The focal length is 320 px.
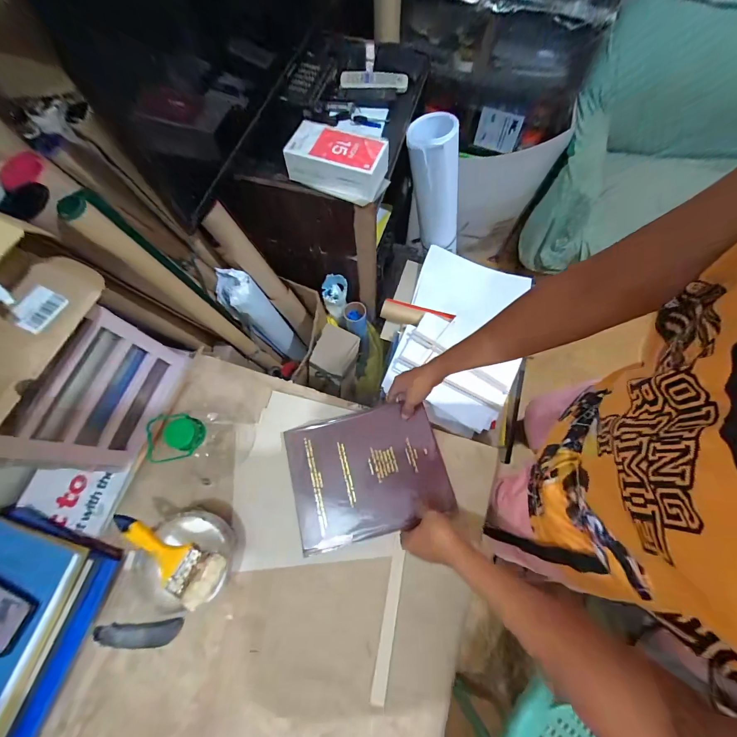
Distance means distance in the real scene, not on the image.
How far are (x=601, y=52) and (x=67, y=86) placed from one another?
142.3cm

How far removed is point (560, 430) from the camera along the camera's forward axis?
540 millimetres

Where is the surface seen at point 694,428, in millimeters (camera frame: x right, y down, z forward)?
(230, 42, 225)

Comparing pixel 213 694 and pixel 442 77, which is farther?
pixel 442 77

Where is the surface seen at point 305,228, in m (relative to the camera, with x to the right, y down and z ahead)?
(-0.150, -0.336, 0.762)

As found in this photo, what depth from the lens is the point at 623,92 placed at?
43.90 inches

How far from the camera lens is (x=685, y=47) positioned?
1056 millimetres

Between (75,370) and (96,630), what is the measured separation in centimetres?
44.9

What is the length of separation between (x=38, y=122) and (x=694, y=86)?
1.855 m

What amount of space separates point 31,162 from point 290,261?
49.6 cm

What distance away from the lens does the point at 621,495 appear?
0.977ft

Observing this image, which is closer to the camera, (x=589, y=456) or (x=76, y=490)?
(x=589, y=456)

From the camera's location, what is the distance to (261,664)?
20.64 inches

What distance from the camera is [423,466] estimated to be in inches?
23.75

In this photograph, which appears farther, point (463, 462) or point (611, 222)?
point (611, 222)

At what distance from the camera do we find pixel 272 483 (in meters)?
0.629

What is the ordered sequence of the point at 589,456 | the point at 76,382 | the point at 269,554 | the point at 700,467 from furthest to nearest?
the point at 269,554 > the point at 76,382 > the point at 589,456 > the point at 700,467

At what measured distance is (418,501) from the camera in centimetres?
57.1

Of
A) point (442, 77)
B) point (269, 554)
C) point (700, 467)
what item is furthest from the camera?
point (442, 77)

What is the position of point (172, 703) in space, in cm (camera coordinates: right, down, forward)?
(-31.3, 53.5, 50.9)

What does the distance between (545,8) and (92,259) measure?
4.161 ft

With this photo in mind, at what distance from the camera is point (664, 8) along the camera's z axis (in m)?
0.993

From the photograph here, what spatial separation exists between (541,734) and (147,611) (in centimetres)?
94.4
